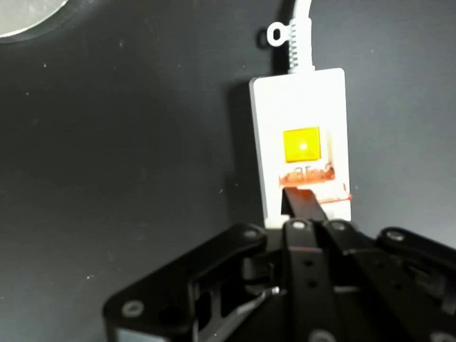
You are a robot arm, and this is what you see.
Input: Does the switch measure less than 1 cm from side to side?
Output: No.
